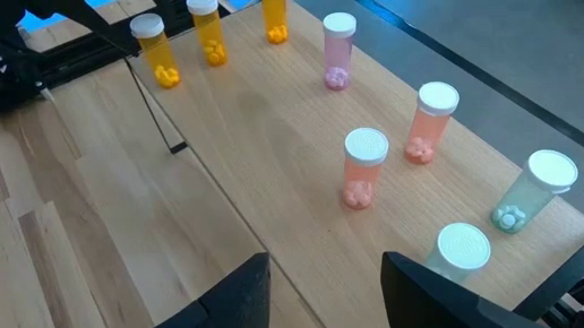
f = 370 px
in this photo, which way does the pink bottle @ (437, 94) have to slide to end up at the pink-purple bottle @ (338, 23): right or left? left
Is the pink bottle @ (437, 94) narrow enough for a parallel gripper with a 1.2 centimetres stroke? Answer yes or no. no
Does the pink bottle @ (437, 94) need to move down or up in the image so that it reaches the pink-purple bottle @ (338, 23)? up
